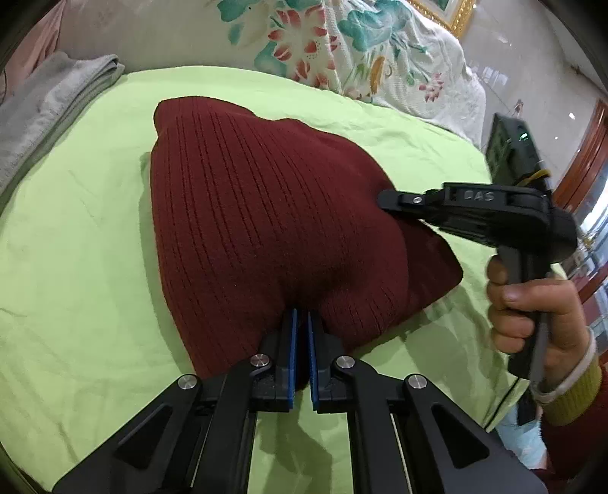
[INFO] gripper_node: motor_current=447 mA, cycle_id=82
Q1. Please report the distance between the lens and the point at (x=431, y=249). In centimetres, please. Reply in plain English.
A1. About 18.3 cm.

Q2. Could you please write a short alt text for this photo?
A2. Two black grippers are at work around a dark red ribbed knit item on a light green cloth.

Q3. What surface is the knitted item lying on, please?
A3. A light green cloth

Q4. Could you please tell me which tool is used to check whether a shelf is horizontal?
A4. A spirit level

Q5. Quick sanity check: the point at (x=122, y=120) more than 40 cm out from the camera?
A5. No.

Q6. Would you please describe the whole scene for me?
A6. A dark red ribbed knit item lies on a light green cloth, with a black gripper reaching in from the bottom edge. On the right, a person's hand holds a second black gripper against the knit. Behind them are a floral-patterned fabric, some grey cloth and a shiny tiled wall.

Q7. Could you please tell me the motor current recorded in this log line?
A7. 447 mA

